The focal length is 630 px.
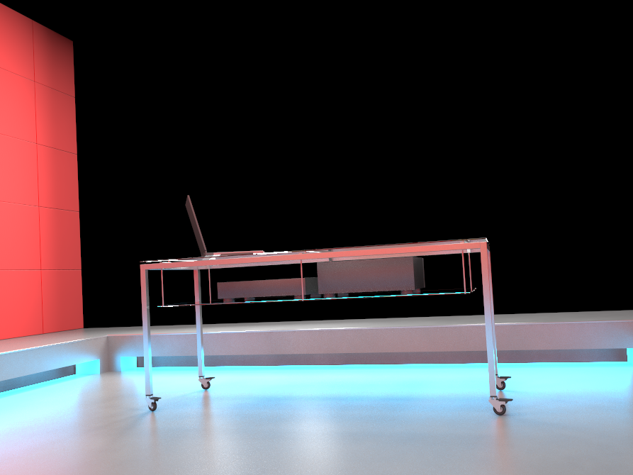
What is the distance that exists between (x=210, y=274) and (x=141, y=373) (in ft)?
3.61

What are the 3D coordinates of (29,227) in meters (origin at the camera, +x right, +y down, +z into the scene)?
(-2.21, -0.08, 4.81)

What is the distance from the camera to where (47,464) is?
2056 mm

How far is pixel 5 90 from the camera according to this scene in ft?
15.4

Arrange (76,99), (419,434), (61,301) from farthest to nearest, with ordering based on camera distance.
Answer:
(76,99) > (61,301) > (419,434)

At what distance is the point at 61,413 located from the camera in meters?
2.91

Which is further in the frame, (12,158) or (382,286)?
(12,158)

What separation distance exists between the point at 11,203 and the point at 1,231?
244 mm

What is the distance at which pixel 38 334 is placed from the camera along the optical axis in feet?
15.8

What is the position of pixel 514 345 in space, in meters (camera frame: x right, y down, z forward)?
(1.13, 0.62, 3.58)

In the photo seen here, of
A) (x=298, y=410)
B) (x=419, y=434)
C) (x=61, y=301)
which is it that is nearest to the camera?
(x=419, y=434)

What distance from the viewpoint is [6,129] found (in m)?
4.67

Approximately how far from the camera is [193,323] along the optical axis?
5044 mm

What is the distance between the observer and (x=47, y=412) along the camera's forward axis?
296 centimetres

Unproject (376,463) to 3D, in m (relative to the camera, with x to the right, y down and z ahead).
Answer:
(0.18, 0.68, 1.88)

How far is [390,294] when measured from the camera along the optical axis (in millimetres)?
2714

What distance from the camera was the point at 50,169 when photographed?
5.10 metres

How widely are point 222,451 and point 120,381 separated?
1978 mm

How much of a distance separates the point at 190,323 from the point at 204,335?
3.15ft

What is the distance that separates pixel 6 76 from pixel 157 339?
2316 millimetres

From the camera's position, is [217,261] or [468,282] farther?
[468,282]

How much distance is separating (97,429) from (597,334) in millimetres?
2616
